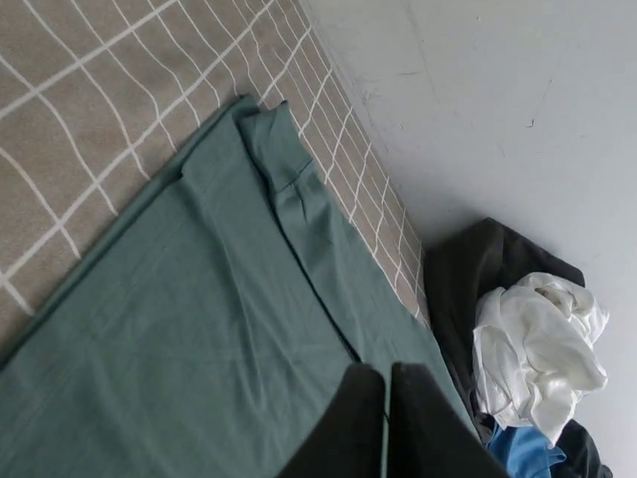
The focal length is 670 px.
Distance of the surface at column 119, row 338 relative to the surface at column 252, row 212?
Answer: about 14.3 centimeters
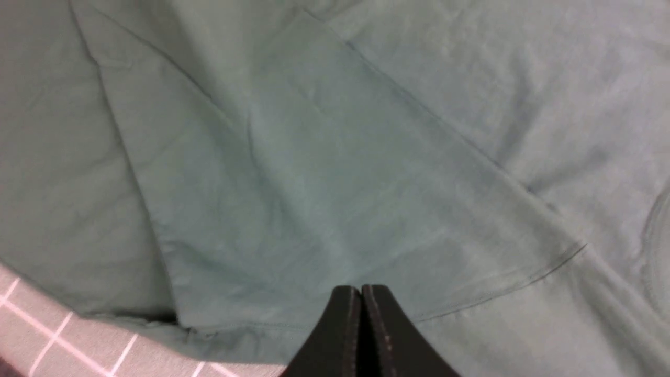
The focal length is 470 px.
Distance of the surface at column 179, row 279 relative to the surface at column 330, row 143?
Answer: about 13.0 centimeters
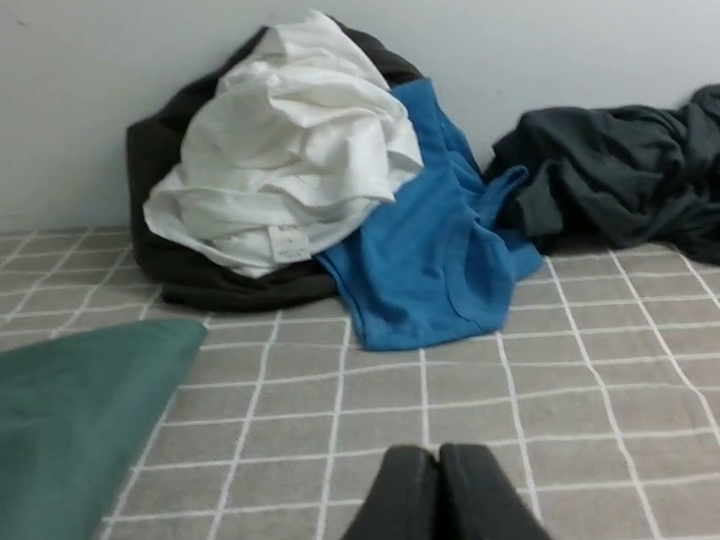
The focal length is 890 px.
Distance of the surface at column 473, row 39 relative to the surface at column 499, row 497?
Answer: about 66.7 centimeters
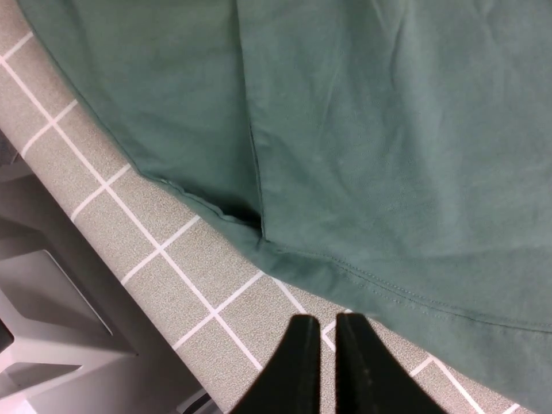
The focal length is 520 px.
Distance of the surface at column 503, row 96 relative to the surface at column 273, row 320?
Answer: about 17.6 centimeters
